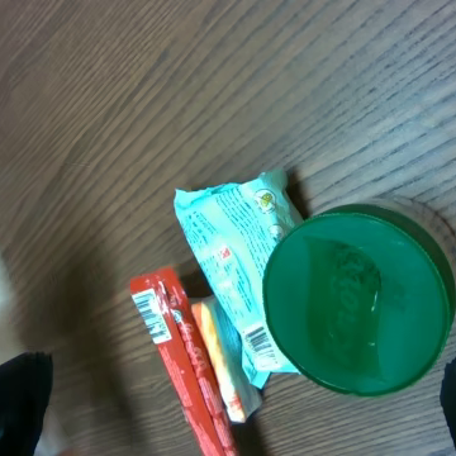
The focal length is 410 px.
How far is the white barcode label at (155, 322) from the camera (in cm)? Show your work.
Real span: about 3.2 cm
Endpoints: (142, 292), (163, 340)
Span in the image = sqrt((163 - 142)^2 + (340 - 292)^2) = 52 px
Distance = focal length * real span / span in the image = 410 * 3.2 / 52 = 25.2 cm
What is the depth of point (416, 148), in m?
0.202
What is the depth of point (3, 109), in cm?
36.1
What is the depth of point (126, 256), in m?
0.308
